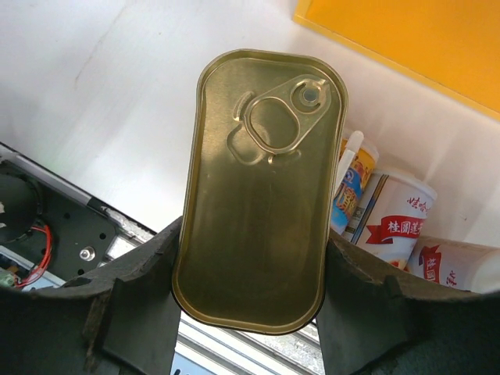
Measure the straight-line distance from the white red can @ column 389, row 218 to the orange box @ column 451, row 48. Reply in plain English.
I get 22.1cm.
